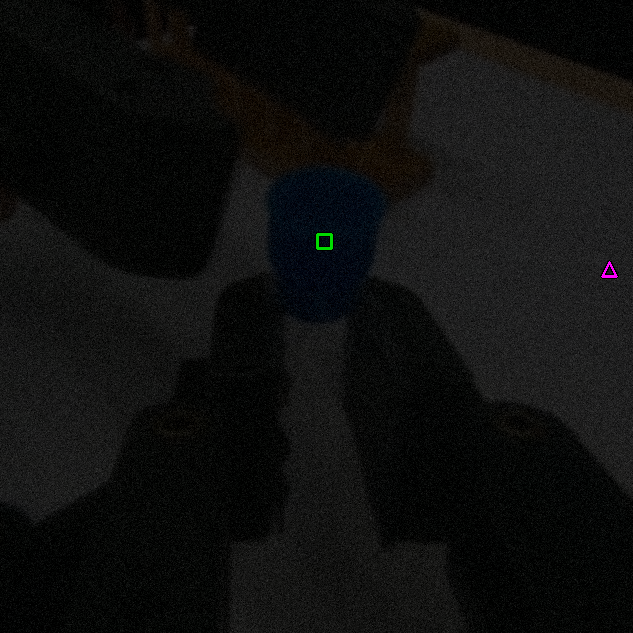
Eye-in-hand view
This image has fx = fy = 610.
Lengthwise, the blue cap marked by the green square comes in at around 2.0 centimeters.
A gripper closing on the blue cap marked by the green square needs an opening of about 1.3 centimeters.
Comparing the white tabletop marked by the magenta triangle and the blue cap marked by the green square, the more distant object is the white tabletop.
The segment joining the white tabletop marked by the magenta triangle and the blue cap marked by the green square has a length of 27.8 centimeters.
